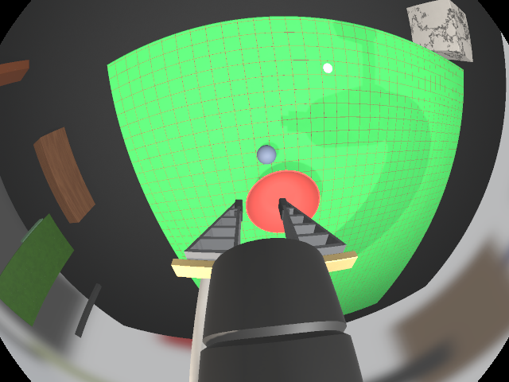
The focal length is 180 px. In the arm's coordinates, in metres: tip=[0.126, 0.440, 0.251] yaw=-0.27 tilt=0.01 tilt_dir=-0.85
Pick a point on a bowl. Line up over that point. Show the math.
Bowl: pixel (276, 189)
Where the gripper would land: (252, 140)
Error right in the picture ≈ 0.053 m
Error up in the picture ≈ -0.109 m
Picture right, in the arm's axes = (cos(yaw), sin(yaw)) = (cos(-0.27), sin(-0.27)) = (0.964, -0.267)
Picture up, in the arm's axes = (-sin(yaw), cos(yaw)) = (0.267, 0.964)
Move = error right × picture right + error up × picture up = 0.053 × (0.964, -0.267) + (-0.109) × (0.267, 0.964) = (0.022, -0.119) m
Goal = tip + move = (0.126, 0.440) + (0.022, -0.119) = (0.148, 0.321) m
Length of the move = √(0.022² + (-0.119)²) = 0.121 m
Lined up before moving (within 0.02 m)? 0.121 ≥ 0.02, so no
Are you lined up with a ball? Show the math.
Ball: pixel (266, 154)
Where the gripper would land: (252, 140)
Error right in the picture ≈ 0.025 m
Error up in the picture ≈ -0.017 m
Picture right, in the arm's axes = (cos(yaw), sin(yaw)) = (cos(-0.27), sin(-0.27)) = (0.964, -0.267)
Picture up, in the arm's axes = (-sin(yaw), cos(yaw)) = (0.267, 0.964)
Move = error right × picture right + error up × picture up = 0.025 × (0.964, -0.267) + (-0.017) × (0.267, 0.964) = (0.020, -0.023) m
Goal = tip + move = (0.126, 0.440) + (0.020, -0.023) = (0.146, 0.417) m
Length of the move = √(0.020² + (-0.023)²) = 0.030 m
Lined up (within 0.02 m)? 0.030 ≥ 0.02, so no
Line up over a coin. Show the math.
Coin: pixel (327, 68)
Where the gripper would land: (252, 140)
Error right in the picture ≈ 0.143 m
Error up in the picture ≈ 0.155 m
Picture right, in the arm's axes = (cos(yaw), sin(yaw)) = (cos(-0.27), sin(-0.27)) = (0.964, -0.267)
Picture up, in the arm's axes = (-sin(yaw), cos(yaw)) = (0.267, 0.964)
Move = error right × picture right + error up × picture up = 0.143 × (0.964, -0.267) + 0.155 × (0.267, 0.964) = (0.179, 0.111) m
Goal = tip + move = (0.126, 0.440) + (0.179, 0.111) = (0.305, 0.551) m
Length of the move = √(0.179² + 0.111²) = 0.211 m
Lined up before moving (within 0.02 m)? 0.211 ≥ 0.02, so no
